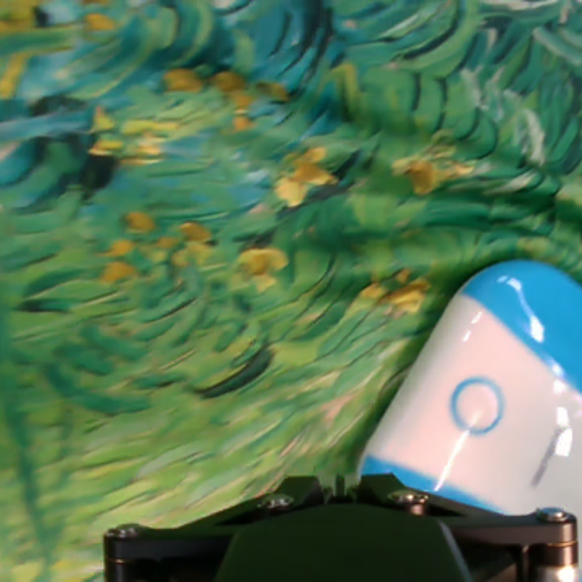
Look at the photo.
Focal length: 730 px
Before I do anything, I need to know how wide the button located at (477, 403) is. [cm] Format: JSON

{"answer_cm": 2.5}

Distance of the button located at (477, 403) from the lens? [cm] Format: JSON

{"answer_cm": 34.7}

